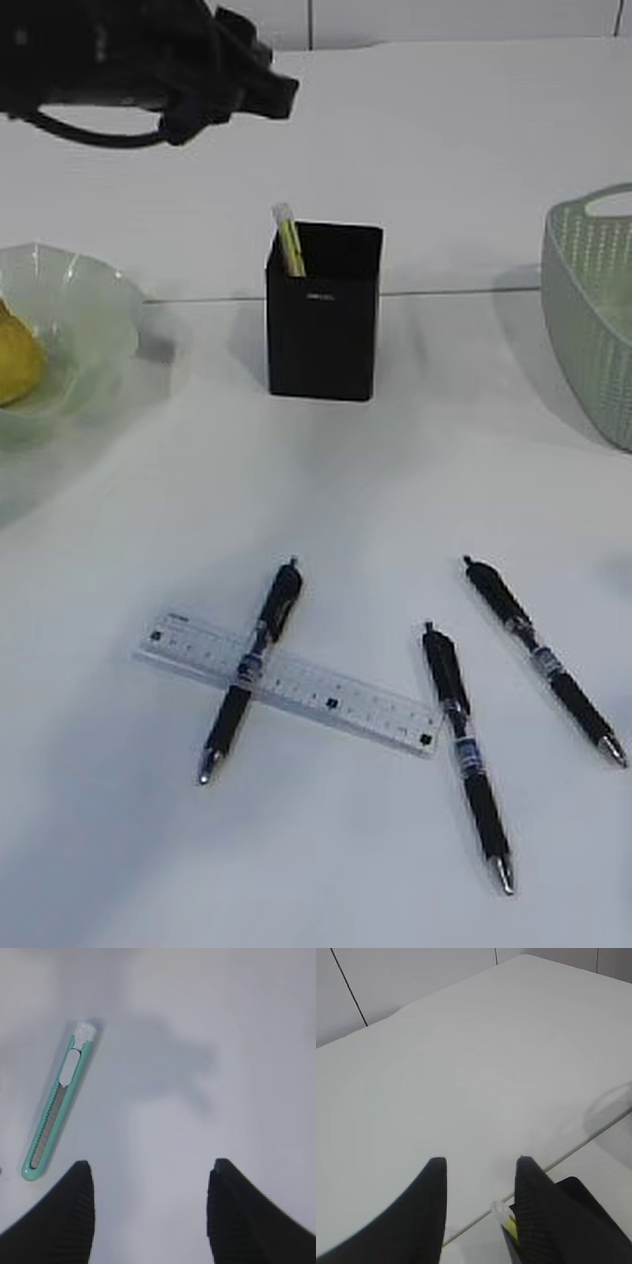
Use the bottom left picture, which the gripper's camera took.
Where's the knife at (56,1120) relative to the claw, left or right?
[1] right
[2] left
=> 2
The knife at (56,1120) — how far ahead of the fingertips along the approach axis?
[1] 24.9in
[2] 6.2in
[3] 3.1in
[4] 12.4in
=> 2
